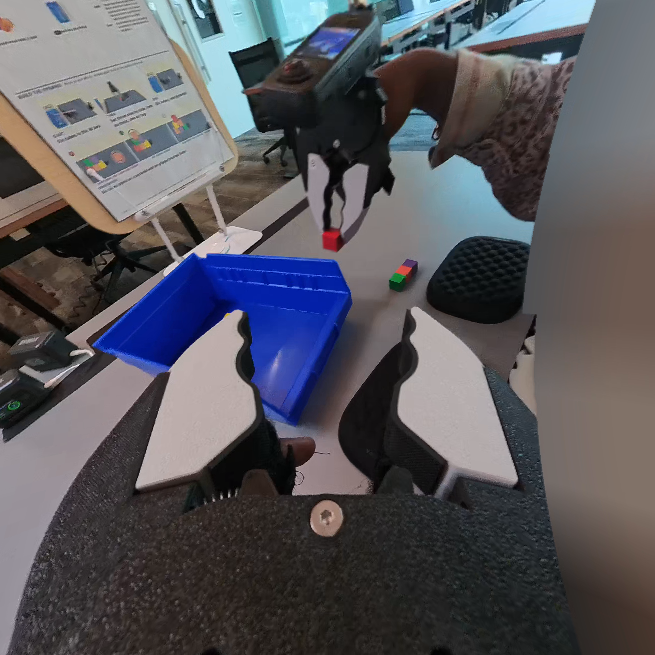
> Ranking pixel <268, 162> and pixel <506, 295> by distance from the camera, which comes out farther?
Between pixel <268, 162> and pixel <506, 295>, the more distant from the lens is pixel <268, 162>.
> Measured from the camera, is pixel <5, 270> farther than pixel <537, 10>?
Yes
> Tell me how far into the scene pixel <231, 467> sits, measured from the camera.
Along the camera's viewing axis, pixel <231, 467> is 0.07 metres out.
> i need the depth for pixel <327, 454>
From the viewpoint of this photo, pixel <327, 454> is 0.31 metres away.
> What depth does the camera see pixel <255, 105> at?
Pixel <255, 105> appears at a camera distance of 2.83 metres.
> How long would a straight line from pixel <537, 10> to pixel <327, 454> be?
The Euclidean distance from pixel <537, 10> to pixel <327, 454> measures 2.68 metres.
